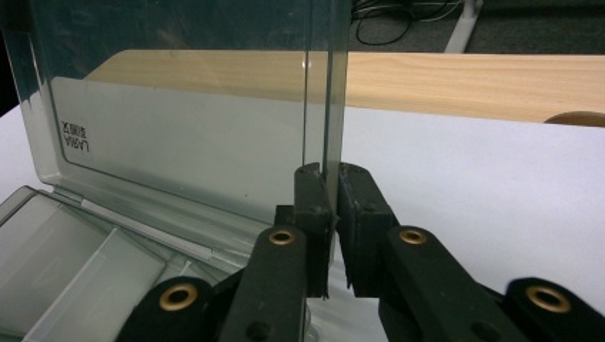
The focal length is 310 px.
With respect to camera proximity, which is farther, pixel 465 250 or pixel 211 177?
pixel 211 177

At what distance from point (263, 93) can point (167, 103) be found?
0.064 metres

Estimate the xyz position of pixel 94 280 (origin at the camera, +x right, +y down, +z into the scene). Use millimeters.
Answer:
(-94, 50, 140)

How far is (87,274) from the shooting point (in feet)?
0.450

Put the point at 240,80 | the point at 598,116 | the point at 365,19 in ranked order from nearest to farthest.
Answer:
the point at 240,80 → the point at 598,116 → the point at 365,19

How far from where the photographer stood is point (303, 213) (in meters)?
0.076

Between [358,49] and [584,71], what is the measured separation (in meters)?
1.281

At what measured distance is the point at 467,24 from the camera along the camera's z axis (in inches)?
49.17

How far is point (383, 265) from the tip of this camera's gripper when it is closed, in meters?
0.042

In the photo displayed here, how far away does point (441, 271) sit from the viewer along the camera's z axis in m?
0.060

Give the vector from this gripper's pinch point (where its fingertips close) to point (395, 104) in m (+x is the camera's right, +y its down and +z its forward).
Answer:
(0.063, -0.057, 0.124)

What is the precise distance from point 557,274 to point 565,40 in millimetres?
1381

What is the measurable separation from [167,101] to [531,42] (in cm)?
141.3

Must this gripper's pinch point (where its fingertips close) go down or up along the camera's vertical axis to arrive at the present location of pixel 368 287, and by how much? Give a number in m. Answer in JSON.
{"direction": "down", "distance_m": 0.023}

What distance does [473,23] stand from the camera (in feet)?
4.089

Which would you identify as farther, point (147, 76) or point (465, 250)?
point (147, 76)

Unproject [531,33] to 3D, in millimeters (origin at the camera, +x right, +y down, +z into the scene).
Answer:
(869, -520, 1165)

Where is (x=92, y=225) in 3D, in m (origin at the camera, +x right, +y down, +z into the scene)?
(-0.124, 0.033, 0.182)

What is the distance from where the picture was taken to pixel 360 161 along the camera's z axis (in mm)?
183

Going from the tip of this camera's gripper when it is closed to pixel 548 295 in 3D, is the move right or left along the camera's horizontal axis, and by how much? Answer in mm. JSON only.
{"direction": "right", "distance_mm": 39}

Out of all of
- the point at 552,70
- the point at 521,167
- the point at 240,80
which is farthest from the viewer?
the point at 552,70

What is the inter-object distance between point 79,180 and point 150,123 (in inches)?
2.97

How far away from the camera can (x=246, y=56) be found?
4.79 inches

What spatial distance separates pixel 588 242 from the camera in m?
0.125

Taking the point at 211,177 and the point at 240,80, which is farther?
the point at 211,177

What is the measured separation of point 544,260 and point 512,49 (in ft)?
4.322

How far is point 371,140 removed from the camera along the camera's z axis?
19.1 centimetres
